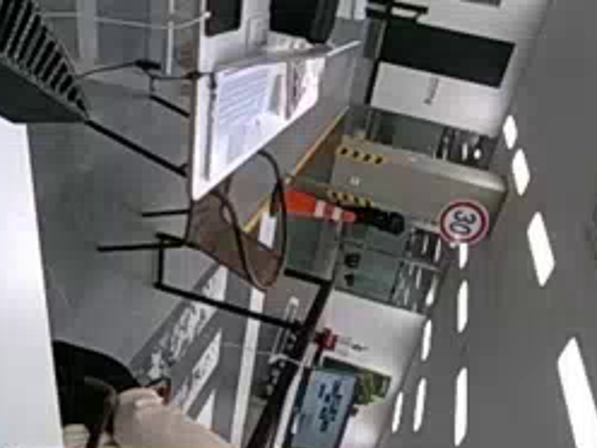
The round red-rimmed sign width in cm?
The real-world width of the round red-rimmed sign is close to 44 cm.

